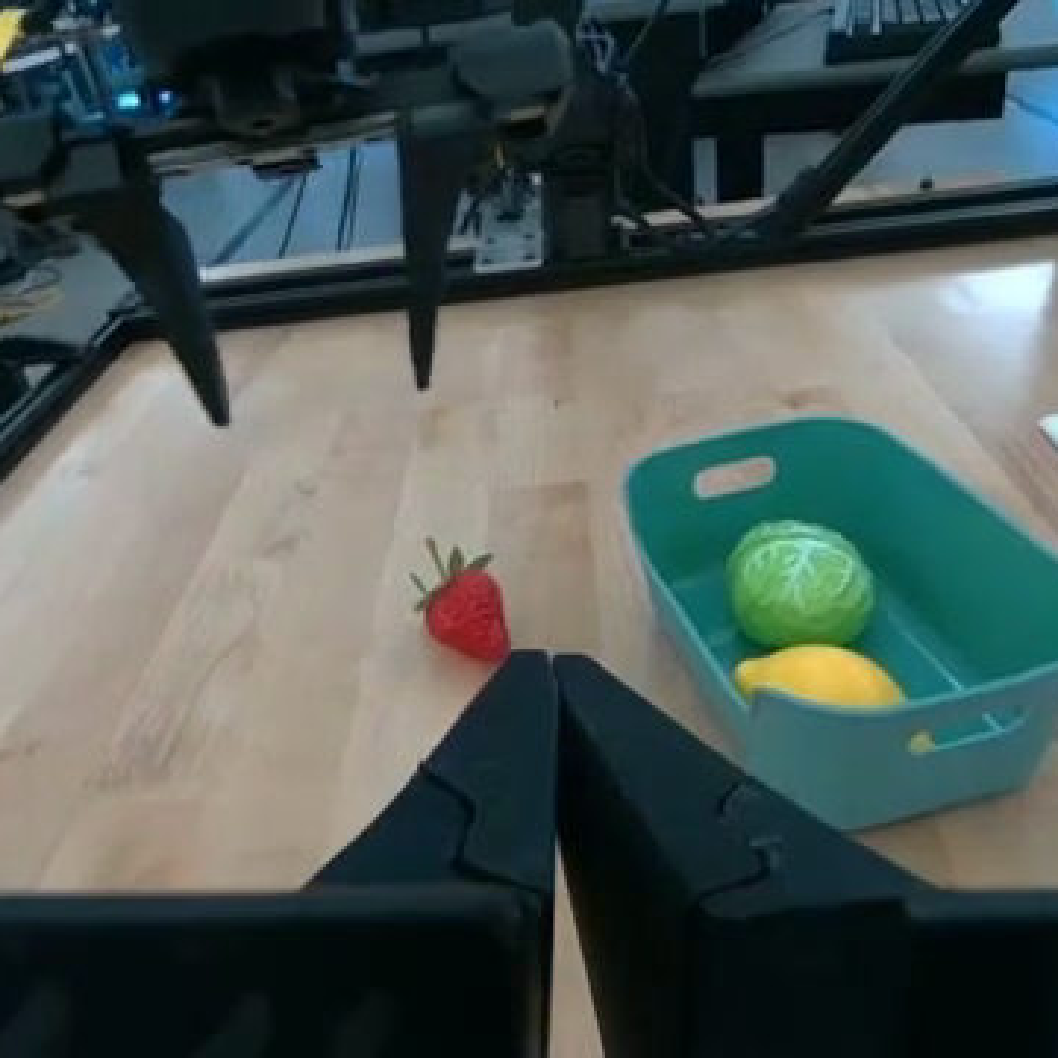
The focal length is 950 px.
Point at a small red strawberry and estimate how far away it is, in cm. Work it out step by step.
Pixel: (459, 606)
Edge pixels: (422, 610), (502, 593)
Size in pixels = √((502 − 422)² + (610 − 593)²) = 82 px
Physical size ≈ 3.2 cm
Distance = focal length × physical size / size in pixels = 950 × 3.2 / 82 = 37.1 cm
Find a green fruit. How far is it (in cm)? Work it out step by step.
Pixel: (800, 583)
Edge pixels: (729, 590), (870, 582)
Size in pixels = √((870 − 729)² + (590 − 582)²) = 141 px
Physical size ≈ 4.7 cm
Distance = focal length × physical size / size in pixels = 950 × 4.7 / 141 = 31.7 cm
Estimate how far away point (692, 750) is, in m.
0.080
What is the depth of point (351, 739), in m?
0.346
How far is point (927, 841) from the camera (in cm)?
27.2
